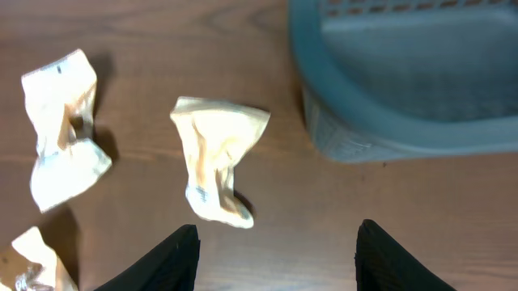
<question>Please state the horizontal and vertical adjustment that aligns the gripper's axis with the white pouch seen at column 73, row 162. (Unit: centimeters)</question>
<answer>left 25.6 cm and down 10.4 cm</answer>
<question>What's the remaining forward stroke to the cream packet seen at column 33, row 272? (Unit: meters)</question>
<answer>0.170 m</answer>
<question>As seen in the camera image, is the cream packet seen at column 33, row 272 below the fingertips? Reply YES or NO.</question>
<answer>YES</answer>
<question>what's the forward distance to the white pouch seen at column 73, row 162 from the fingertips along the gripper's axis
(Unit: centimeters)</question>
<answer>23.9 cm</answer>
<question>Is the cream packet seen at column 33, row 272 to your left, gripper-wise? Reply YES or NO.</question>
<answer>YES</answer>
